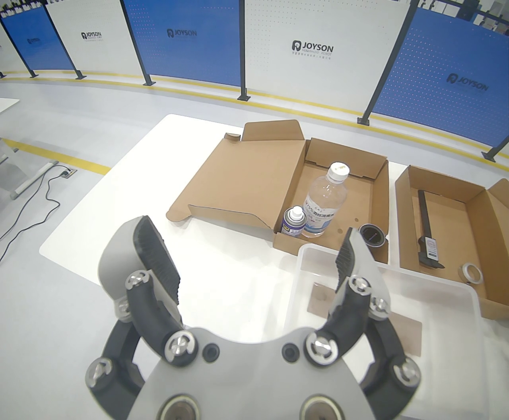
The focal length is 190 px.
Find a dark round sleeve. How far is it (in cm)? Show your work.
Position in the image: (372, 236)
Edge pixels: (366, 224), (380, 246)
Size in the image = √((380 − 366)² + (246 − 224)²) = 26 px
Actual size ≈ 4.9 cm
Depth = focal length × actual size / size in the image = 190 × 4.9 / 26 = 35.8 cm
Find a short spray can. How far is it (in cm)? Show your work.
Position in the image: (294, 223)
Edge pixels: (283, 217), (304, 224)
Size in the image = √((304 − 283)² + (224 − 217)²) = 22 px
Actual size ≈ 4.0 cm
Depth = focal length × actual size / size in the image = 190 × 4.0 / 22 = 34.5 cm
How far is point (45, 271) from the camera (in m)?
1.139
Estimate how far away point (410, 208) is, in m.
0.405
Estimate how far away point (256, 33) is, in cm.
184.0
